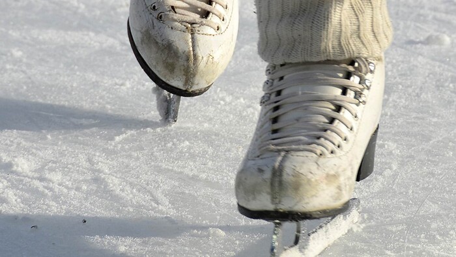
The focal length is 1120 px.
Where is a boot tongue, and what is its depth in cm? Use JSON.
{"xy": [313, 90], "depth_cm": 87.1}
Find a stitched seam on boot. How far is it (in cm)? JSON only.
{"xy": [277, 181], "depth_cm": 81.7}
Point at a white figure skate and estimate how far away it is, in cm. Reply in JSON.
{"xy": [311, 140], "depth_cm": 84.5}
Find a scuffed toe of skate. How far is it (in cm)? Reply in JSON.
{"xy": [293, 184], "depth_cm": 81.6}
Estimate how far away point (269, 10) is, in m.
0.903
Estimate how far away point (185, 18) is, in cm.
106.8
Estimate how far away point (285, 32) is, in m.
0.887
